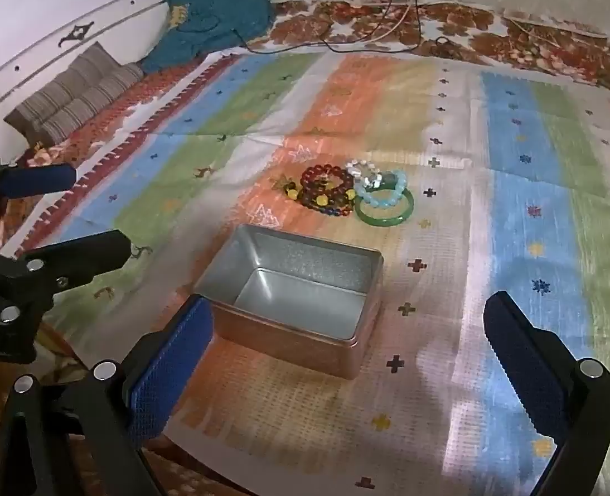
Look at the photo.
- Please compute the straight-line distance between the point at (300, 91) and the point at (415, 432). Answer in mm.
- 602mm.
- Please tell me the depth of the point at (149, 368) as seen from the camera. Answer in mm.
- 78mm.
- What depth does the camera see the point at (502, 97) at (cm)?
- 53.8cm.
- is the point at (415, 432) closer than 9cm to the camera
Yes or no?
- No.
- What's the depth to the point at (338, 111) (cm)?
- 56.0cm.
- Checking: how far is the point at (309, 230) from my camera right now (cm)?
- 40.0cm.
